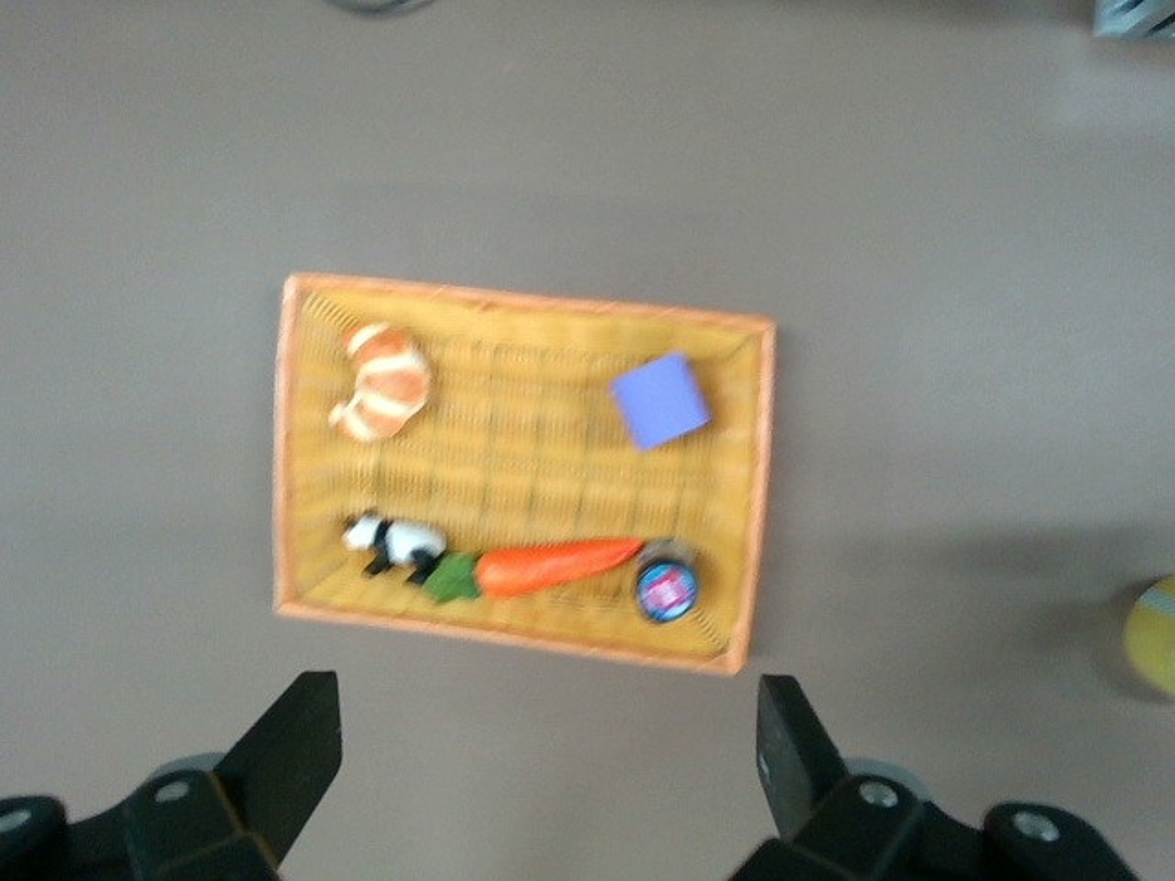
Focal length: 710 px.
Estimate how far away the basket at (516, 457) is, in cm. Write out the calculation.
Real size ≈ 40.1 cm
Opposite edges: (277, 449), (764, 497)
Size in pixels = √((764 - 277)² + (497 - 449)²) = 489 px
Depth = focal length × real size / size in pixels = 710 × 40.1 / 489 = 58.2 cm
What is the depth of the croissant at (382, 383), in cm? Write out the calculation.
Real size ≈ 9.6 cm
Opposite edges: (373, 439), (392, 326)
Size in pixels = √((392 - 373)² + (439 - 326)²) = 115 px
Depth = focal length × real size / size in pixels = 710 × 9.6 / 115 = 59.3 cm
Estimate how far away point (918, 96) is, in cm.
58.2
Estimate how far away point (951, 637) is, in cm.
61.7
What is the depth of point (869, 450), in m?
0.61
